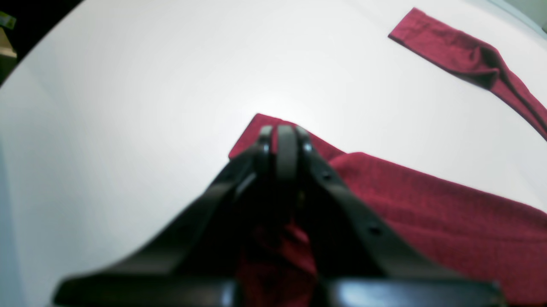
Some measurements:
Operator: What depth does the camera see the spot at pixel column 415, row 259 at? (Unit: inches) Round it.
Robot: 2
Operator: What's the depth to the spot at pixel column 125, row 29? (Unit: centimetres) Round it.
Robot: 24
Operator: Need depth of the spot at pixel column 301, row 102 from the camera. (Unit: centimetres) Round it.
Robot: 23
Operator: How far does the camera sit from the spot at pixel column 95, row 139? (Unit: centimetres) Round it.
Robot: 17
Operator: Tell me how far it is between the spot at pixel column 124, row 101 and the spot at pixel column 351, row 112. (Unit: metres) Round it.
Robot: 0.21
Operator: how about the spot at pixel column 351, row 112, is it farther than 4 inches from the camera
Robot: yes
